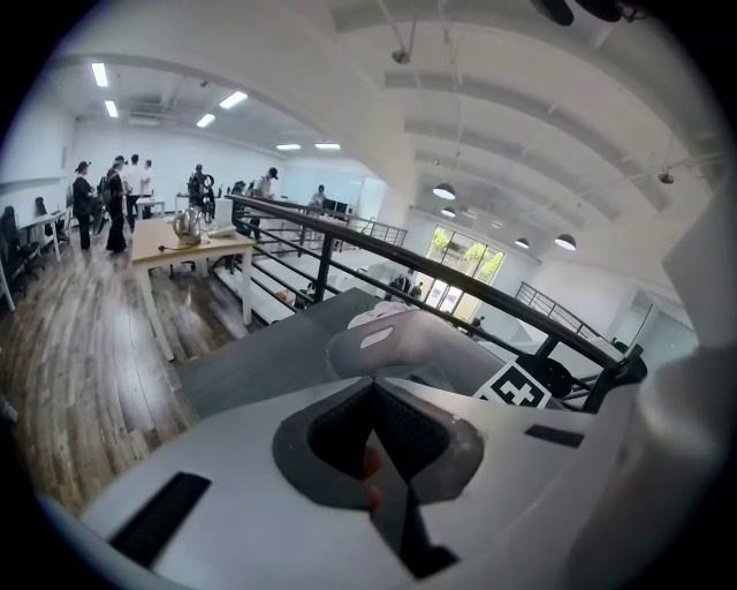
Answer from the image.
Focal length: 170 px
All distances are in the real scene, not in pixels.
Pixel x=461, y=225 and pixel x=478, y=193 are 1.22 meters apart.
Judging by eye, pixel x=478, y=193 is 4.62 meters from the camera.
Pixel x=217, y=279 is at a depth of 1.69 meters.
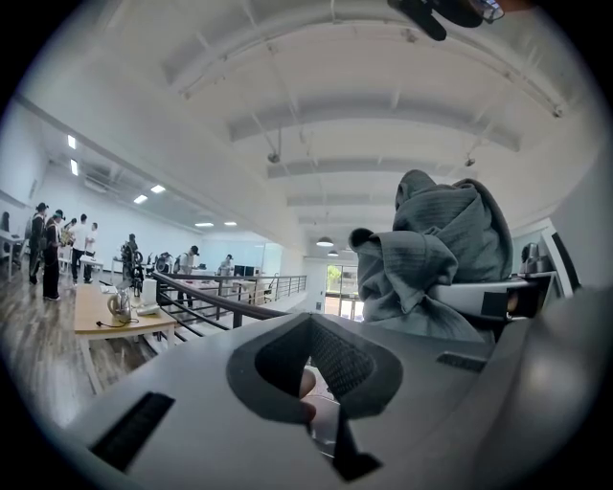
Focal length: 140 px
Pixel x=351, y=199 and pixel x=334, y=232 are 2.08 meters apart.
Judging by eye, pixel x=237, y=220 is 2.82 meters from the camera.
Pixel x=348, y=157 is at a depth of 2.90 meters.
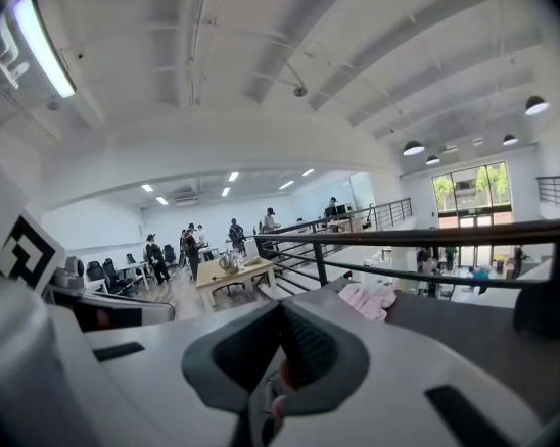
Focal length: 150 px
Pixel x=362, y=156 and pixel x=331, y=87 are 2.15 meters apart.
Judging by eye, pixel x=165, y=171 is 1.85 meters from the camera.
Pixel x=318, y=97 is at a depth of 2.81 meters.
